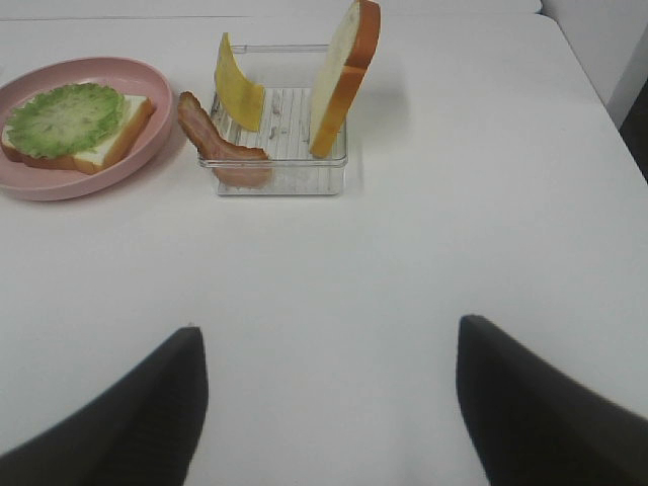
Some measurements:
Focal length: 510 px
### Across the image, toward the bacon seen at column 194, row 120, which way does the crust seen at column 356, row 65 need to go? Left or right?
left

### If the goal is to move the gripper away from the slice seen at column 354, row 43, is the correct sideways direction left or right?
left

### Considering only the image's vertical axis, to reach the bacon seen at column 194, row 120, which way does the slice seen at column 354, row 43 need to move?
down

